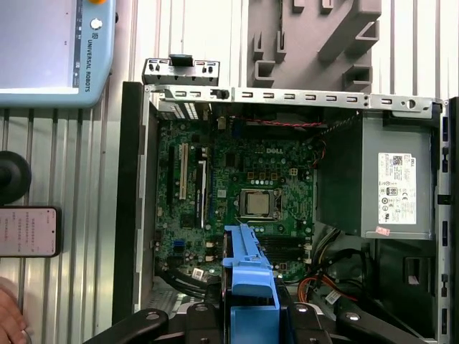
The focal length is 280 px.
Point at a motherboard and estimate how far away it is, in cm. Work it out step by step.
Pixel: (222, 178)
Endpoints: (157, 197), (313, 200)
Apparent size = sqrt((313 - 157)**2 + (200 - 197)**2) = 156 px
Actual size ~ 24.5 cm
Depth = focal length * actual size / apparent size = 280 * 24.5 / 156 = 44.0 cm
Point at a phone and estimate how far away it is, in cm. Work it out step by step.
Pixel: (29, 228)
Endpoints: (30, 206), (30, 256)
Apparent size = 256 - 206 = 50 px
Actual size ~ 7.8 cm
Depth = focal length * actual size / apparent size = 280 * 7.8 / 50 = 43.7 cm
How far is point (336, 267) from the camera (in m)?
0.454
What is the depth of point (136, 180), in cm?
28.7
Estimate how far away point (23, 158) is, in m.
0.453
